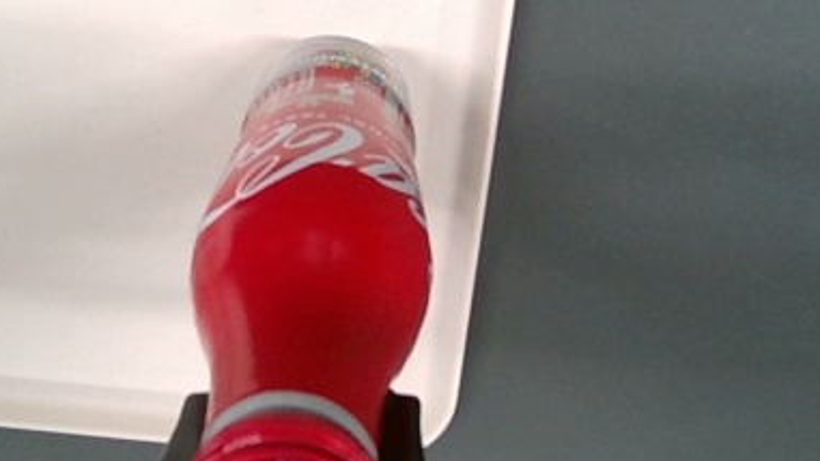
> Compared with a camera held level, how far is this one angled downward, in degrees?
65 degrees.
